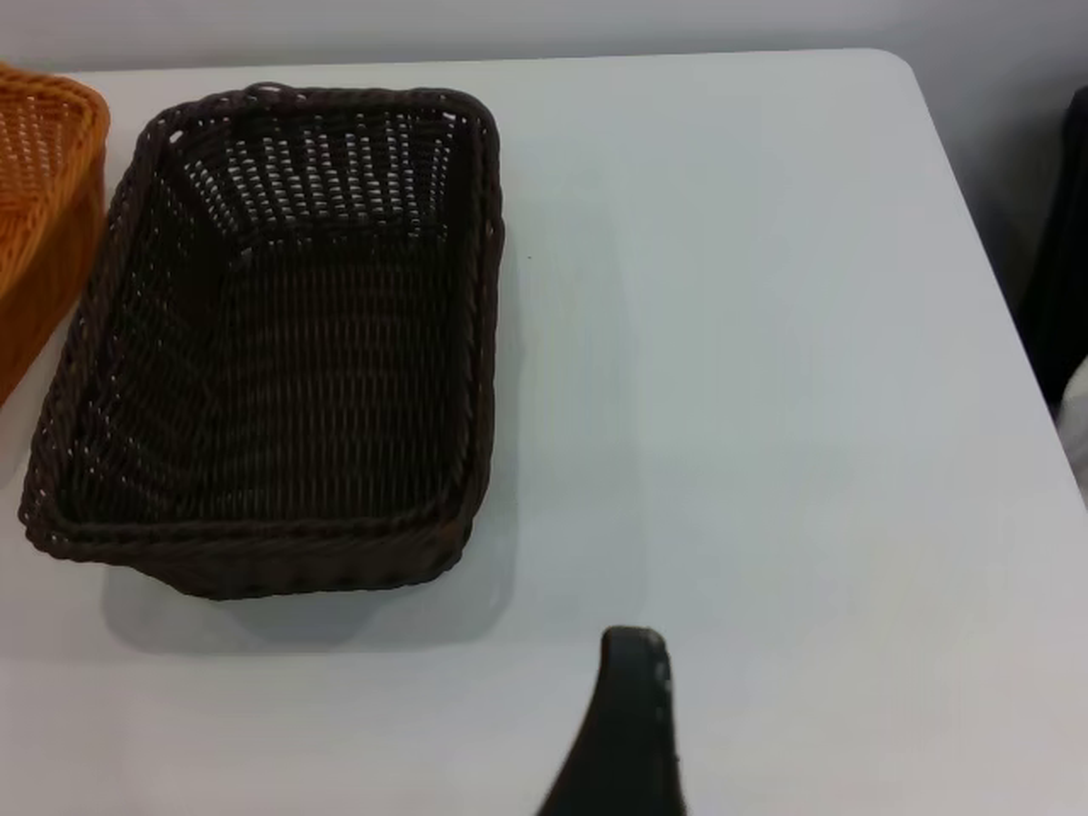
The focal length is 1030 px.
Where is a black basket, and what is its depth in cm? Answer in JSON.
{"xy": [281, 340], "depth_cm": 58.2}
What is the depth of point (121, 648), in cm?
48.5
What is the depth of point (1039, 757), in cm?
45.0
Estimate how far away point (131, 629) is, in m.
0.490
